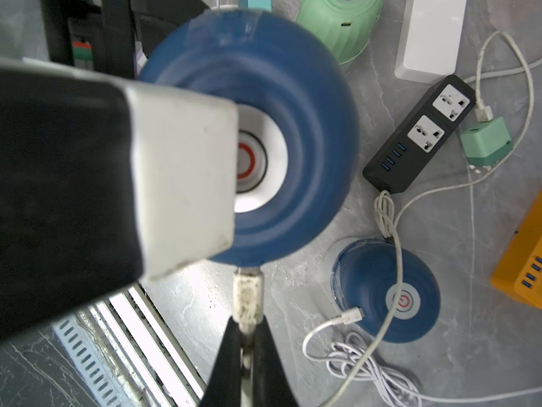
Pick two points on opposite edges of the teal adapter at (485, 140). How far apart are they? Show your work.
Real span ≈ 5.1 cm
Opposite edges: (479, 122), (494, 162)
Span in pixels = √((494 - 479)² + (162 - 122)²) = 43 px
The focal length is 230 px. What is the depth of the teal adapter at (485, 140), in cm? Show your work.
Depth = focal length × real span / span in pixels = 230 × 5.1 / 43 = 27.3 cm
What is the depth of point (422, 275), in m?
0.20
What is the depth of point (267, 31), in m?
0.07
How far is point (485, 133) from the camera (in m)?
0.28
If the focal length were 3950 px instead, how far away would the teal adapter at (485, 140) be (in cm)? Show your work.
Depth = focal length × real span / span in pixels = 3950 × 5.1 / 43 = 468.5 cm
